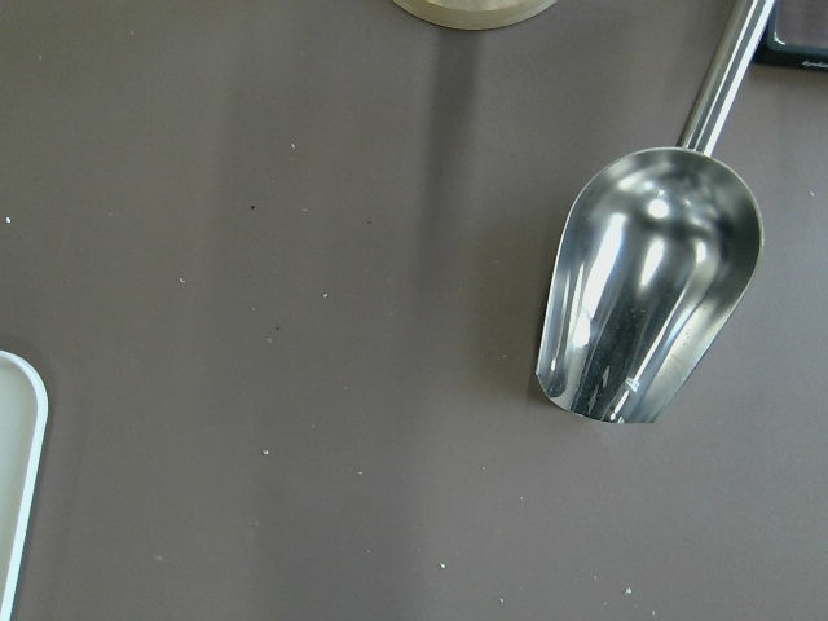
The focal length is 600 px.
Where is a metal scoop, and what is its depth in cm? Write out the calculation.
Pixel: (647, 298)
Edges: (601, 170), (760, 250)
Size in the image = √((760 − 601)² + (250 − 170)²) = 178 px
Actual size ≈ 8.7 cm
Depth = focal length × actual size ÷ size in the image = 600 × 8.7 ÷ 178 = 29.3 cm
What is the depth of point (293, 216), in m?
0.352
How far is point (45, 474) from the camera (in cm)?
34.7
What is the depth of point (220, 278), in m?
0.351
